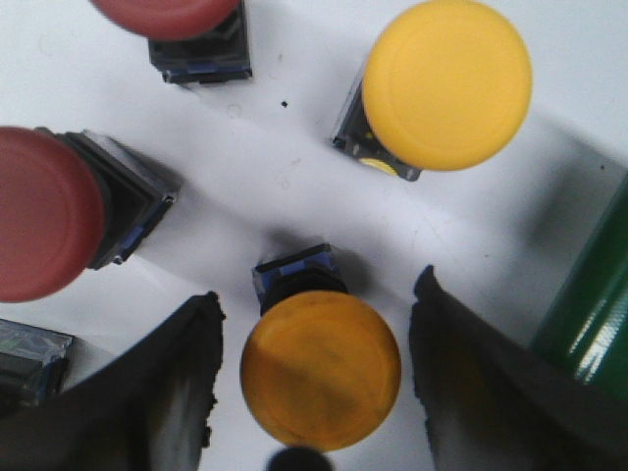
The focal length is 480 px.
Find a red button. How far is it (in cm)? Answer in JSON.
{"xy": [51, 196], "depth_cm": 10.3}
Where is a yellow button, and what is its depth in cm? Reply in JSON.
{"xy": [447, 82], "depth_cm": 10.7}
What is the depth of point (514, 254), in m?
0.191
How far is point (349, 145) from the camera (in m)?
0.143
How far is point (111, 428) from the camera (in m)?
0.067
